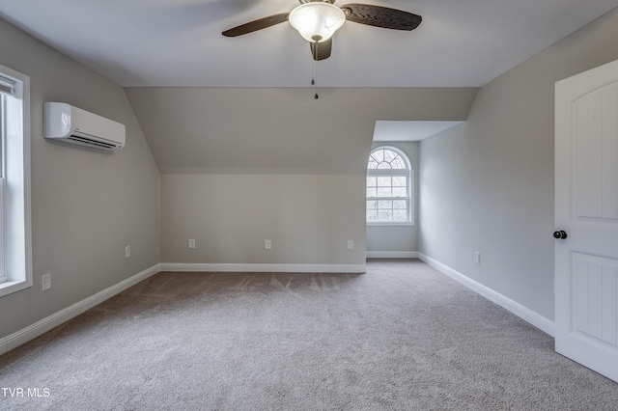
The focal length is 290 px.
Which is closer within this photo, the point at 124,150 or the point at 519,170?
the point at 519,170

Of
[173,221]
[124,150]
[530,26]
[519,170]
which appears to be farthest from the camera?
[173,221]

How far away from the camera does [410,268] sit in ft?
14.6

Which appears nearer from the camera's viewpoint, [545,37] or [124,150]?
[545,37]

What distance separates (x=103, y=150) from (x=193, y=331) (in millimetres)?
2079

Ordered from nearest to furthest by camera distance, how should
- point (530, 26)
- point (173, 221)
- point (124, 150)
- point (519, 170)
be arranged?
1. point (530, 26)
2. point (519, 170)
3. point (124, 150)
4. point (173, 221)

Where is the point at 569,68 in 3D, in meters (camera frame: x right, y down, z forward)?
(1.98, -1.04, 2.21)

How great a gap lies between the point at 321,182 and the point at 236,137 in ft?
4.33

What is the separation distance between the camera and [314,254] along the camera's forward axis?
423 centimetres

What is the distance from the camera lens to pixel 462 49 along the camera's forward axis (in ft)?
7.95

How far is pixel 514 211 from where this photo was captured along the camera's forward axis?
2.80 metres

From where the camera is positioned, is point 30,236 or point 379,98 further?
point 379,98

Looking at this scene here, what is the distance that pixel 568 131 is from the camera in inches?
79.2

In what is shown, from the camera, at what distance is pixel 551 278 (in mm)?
2395

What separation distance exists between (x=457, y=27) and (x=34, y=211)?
3464 mm

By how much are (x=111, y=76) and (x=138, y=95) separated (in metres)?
0.37

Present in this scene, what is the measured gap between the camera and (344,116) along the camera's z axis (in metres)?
3.59

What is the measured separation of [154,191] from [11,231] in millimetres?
1935

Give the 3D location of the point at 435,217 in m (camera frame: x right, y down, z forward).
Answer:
(1.96, 0.19, 4.54)

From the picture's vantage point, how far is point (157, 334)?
7.73 ft

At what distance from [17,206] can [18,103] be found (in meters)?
0.76

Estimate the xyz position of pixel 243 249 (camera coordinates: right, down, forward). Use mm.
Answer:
(-949, 639, 4242)

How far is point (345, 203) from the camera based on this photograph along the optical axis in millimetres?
4211
